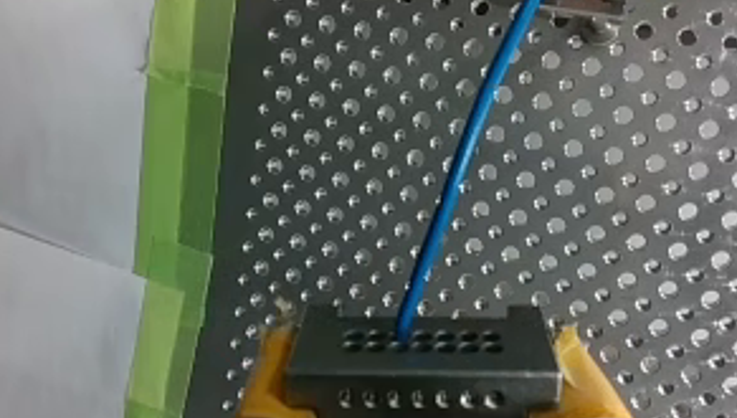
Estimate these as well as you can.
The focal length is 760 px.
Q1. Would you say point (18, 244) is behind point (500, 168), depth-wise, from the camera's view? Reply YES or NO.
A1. YES

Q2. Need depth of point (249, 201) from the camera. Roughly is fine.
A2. 44 cm

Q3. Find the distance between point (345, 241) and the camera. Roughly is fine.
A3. 43 cm

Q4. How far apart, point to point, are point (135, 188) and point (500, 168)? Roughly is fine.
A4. 22 cm

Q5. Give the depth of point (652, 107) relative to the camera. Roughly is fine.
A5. 36 cm

